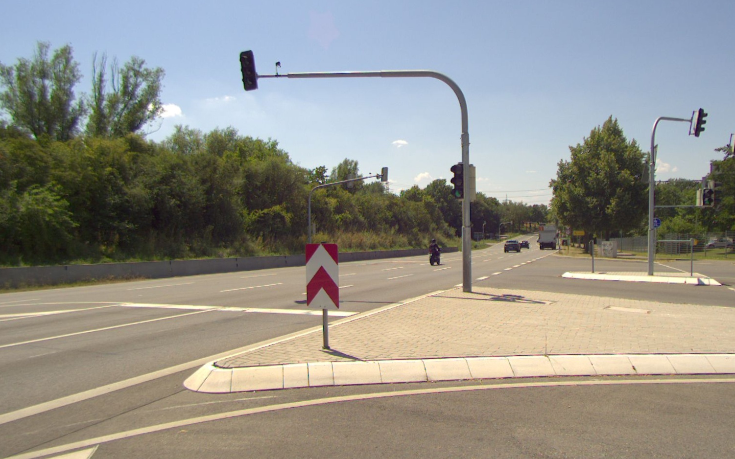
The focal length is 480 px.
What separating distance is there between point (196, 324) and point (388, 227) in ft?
163

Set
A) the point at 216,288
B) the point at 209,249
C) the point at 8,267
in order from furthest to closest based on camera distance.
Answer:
the point at 209,249 → the point at 8,267 → the point at 216,288

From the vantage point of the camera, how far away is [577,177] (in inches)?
1586

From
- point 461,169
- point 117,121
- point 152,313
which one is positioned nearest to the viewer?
point 152,313

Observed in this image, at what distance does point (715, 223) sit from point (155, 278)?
4521 cm

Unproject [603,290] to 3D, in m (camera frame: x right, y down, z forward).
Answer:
(6.55, 1.62, 13.02)

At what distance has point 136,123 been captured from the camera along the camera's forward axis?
116 feet

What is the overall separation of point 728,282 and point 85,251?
1031 inches

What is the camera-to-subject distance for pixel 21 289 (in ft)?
58.2

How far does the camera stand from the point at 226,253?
30589 millimetres

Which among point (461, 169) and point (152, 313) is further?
point (461, 169)

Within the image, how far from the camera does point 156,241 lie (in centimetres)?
2791

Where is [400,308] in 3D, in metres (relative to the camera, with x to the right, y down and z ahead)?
(0.61, 1.39, 8.83)

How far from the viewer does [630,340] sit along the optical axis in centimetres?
622

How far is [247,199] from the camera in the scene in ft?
122

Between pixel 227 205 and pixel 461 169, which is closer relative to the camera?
pixel 461 169

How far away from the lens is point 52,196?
939 inches

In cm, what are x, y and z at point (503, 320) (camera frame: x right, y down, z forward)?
(219, 141, 763)

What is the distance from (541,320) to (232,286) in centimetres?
1125

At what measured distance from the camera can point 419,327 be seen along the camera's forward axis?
23.2ft

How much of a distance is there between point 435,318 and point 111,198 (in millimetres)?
23168

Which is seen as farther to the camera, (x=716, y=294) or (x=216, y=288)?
(x=216, y=288)

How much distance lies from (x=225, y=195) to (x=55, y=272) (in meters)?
13.5
